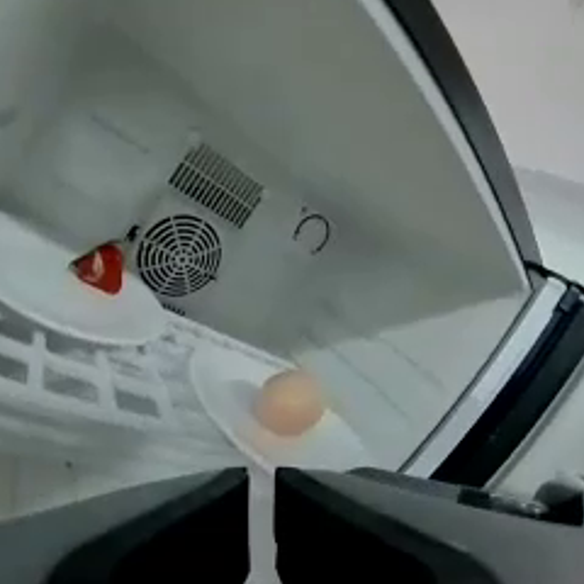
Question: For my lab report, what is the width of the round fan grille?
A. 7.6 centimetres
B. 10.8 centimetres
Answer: A

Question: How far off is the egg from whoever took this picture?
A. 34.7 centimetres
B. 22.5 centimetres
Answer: B

